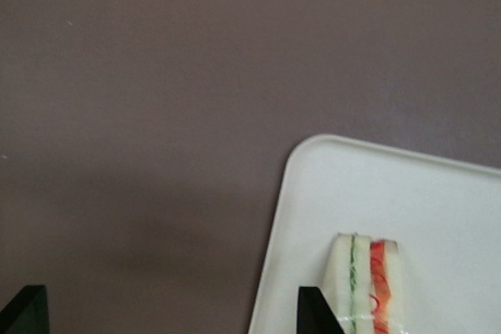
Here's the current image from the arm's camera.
What's the lateral misalignment of the tray at x=467, y=237 relative to the jaws?
(A) 22.3 cm left
(B) 22.3 cm right
(B) 22.3 cm right
Along the tool's pointing axis, how far past the tip is the sandwich at x=368, y=286?
(A) 28.4 cm
(B) 14.2 cm
(C) 7.1 cm
(B) 14.2 cm
Give the lateral move that would center the gripper on the sandwich at x=368, y=286.
(A) 13.3 cm right
(B) 13.3 cm left
(A) 13.3 cm right
The tray at x=467, y=237: still ahead of the fingertips after they advance 7 cm in the direction they face?
(A) No
(B) Yes
(B) Yes
